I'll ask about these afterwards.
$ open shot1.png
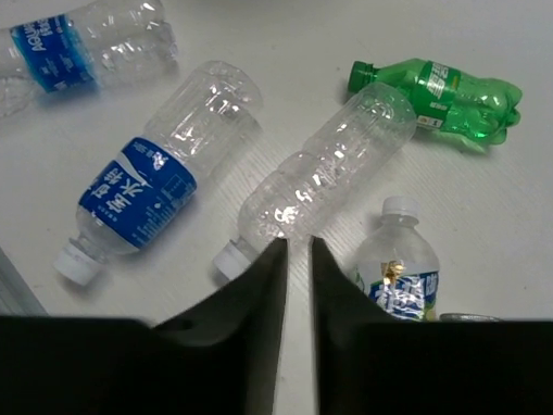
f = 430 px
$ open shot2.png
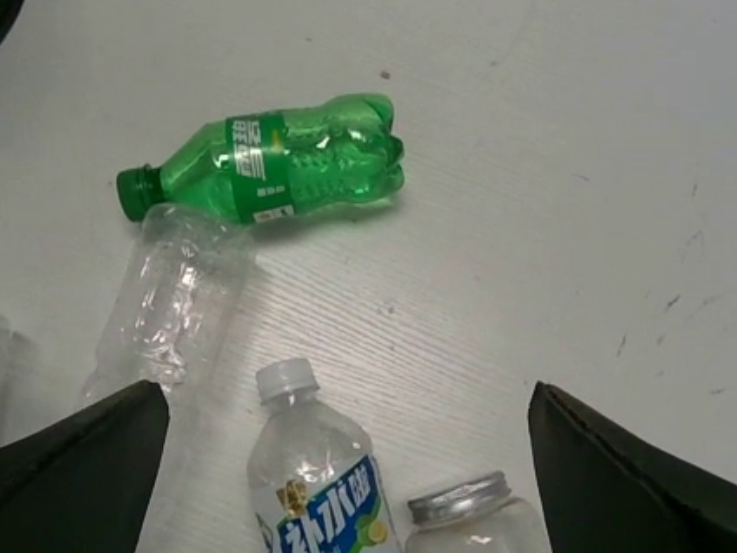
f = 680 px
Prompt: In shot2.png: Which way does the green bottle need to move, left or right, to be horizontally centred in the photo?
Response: Right.

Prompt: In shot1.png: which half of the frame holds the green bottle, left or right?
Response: Right.

